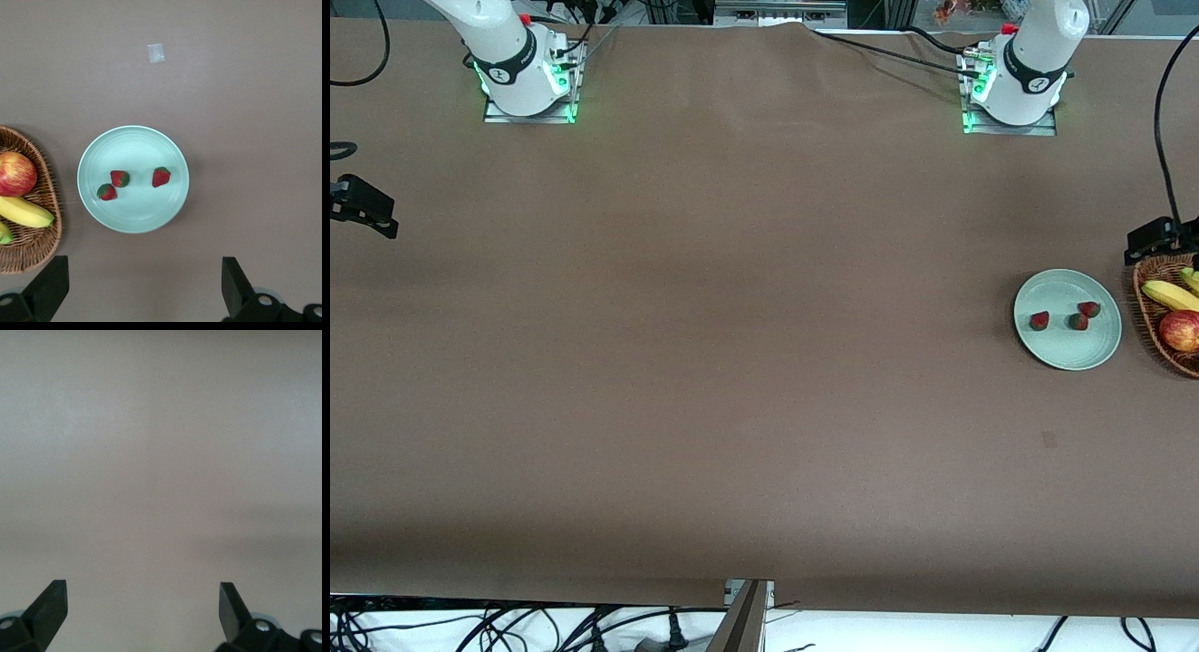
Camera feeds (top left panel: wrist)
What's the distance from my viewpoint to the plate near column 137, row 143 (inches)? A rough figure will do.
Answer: 19 inches.
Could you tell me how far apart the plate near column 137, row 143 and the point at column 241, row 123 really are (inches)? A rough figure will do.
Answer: 8 inches.
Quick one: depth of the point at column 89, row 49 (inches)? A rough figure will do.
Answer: 17 inches.
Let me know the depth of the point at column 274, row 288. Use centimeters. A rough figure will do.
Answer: 54 centimeters.
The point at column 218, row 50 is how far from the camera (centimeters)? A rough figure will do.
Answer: 45 centimeters.
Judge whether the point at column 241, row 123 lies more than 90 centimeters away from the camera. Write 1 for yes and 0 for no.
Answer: 0
